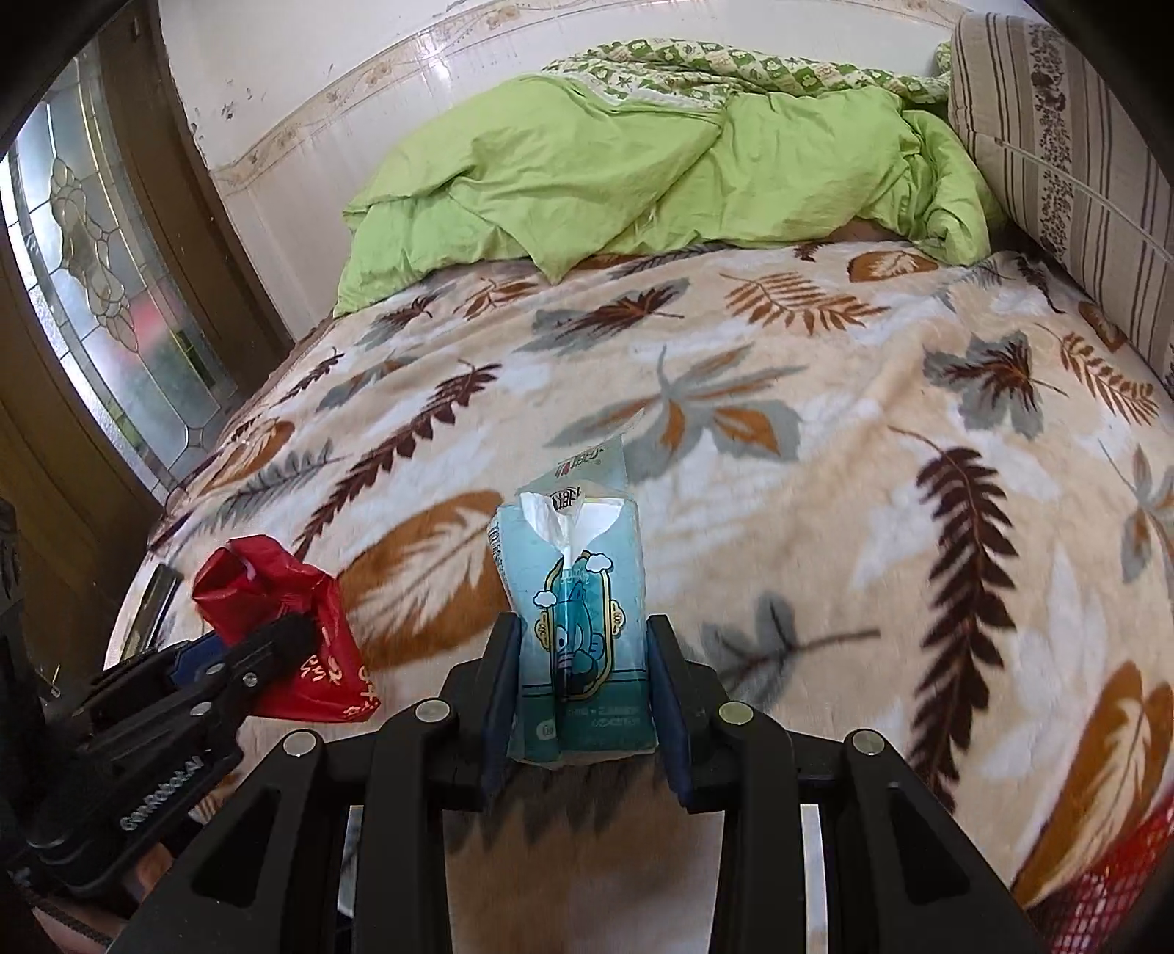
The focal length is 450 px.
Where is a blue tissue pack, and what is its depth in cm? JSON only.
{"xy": [564, 548], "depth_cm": 11.8}
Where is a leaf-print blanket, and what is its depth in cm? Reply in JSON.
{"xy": [902, 475], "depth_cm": 18.8}
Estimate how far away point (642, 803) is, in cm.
12.8
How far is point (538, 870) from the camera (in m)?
0.119
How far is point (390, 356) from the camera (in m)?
0.487
